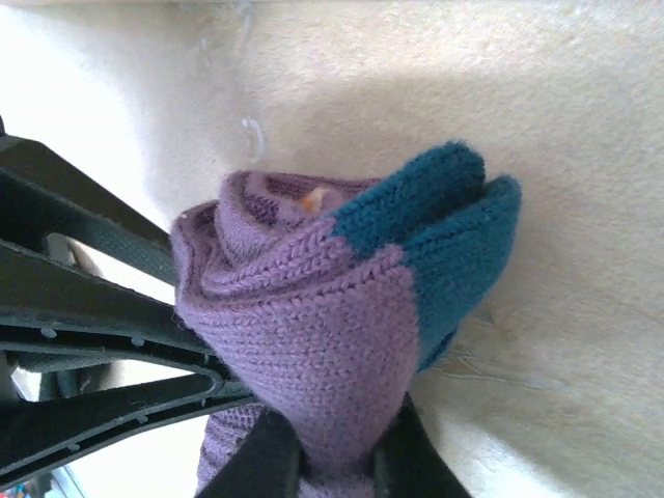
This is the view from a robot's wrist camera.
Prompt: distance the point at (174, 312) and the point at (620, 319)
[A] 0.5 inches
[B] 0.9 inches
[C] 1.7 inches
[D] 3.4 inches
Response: [D]

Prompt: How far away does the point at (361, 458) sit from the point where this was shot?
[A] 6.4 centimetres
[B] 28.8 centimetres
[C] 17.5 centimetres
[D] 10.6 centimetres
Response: [A]

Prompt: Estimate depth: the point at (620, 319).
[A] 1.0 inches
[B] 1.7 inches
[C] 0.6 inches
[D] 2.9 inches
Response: [D]

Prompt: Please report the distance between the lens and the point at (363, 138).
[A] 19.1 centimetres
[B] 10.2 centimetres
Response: [B]

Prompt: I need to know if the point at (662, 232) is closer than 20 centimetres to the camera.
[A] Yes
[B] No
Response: [A]

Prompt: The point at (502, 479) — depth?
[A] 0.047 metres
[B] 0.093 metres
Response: [B]

